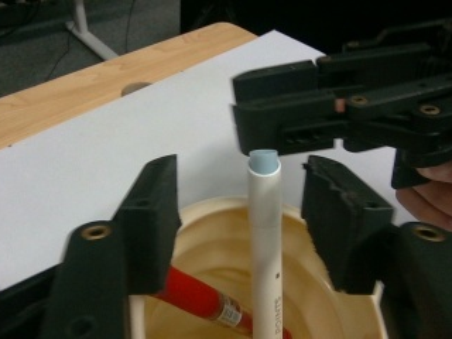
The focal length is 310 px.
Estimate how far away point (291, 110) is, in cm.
11.8
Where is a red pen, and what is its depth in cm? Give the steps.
Location: (197, 298)
Opposite edges: (201, 317), (215, 288)
Span in the image = √((215 - 201)² + (317 - 288)²) = 32 px
Real span ≈ 1.1 cm
Depth = focal length · real span / span in the image = 310 · 1.1 / 32 = 10.7 cm
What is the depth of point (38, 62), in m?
1.416
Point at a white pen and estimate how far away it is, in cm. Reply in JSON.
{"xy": [264, 233], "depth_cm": 11.3}
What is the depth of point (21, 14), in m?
1.672
